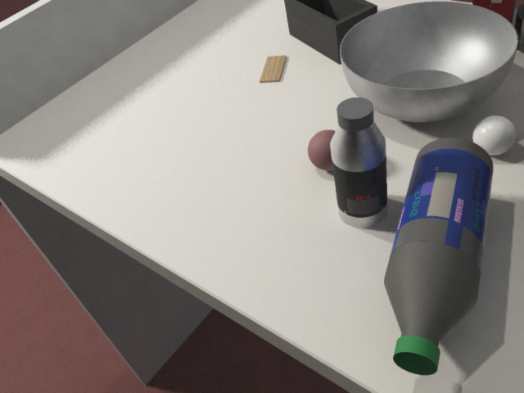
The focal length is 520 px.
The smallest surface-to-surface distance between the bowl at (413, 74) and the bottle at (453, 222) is 61 millimetres.
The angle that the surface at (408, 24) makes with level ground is 75 degrees.
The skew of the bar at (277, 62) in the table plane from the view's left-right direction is 79 degrees.
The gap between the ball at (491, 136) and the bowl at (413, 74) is 17 millimetres.
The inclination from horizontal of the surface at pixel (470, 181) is 31 degrees.
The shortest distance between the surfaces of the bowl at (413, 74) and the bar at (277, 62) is 114 millimetres.
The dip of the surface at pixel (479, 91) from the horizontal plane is 82 degrees.
